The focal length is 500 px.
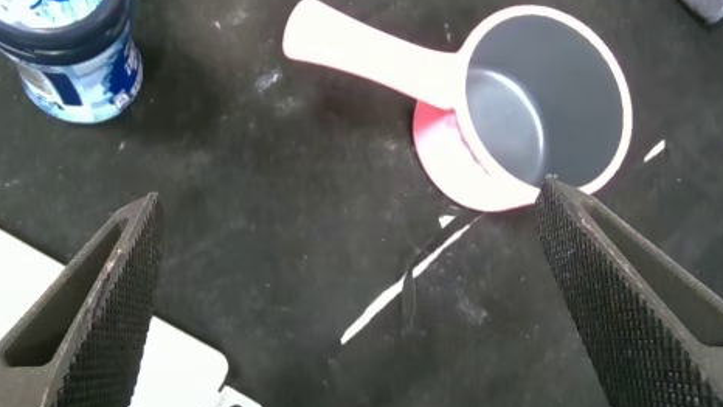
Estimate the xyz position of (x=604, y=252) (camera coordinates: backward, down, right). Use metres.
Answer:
(-0.098, 0.009, 0.045)

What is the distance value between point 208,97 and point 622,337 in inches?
7.63

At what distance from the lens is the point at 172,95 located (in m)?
0.22

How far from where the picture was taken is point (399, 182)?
0.26 metres

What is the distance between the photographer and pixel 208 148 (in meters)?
0.22

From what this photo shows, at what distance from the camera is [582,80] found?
25.3 centimetres

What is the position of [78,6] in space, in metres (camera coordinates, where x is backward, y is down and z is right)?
(-0.140, -0.057, -0.083)

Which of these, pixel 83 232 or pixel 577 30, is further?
pixel 577 30

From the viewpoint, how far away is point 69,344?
7.2 centimetres

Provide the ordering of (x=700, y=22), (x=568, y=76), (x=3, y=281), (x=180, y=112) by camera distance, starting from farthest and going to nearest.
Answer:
(x=700, y=22) > (x=568, y=76) > (x=180, y=112) > (x=3, y=281)

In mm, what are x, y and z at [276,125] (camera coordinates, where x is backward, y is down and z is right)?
(-238, -37, -41)

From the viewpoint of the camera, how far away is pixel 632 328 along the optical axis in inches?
3.53

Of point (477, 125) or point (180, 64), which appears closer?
point (180, 64)

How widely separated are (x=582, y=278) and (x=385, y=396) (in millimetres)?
152

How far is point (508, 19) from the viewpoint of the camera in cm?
22.7

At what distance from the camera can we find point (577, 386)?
27.2cm

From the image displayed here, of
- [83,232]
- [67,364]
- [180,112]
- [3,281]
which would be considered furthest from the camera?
[180,112]

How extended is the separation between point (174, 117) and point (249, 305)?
0.300ft

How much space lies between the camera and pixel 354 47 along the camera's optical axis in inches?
7.51

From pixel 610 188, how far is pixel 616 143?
73 mm

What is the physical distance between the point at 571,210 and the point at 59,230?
190 millimetres

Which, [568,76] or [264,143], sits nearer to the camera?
[264,143]

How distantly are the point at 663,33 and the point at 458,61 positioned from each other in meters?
0.20
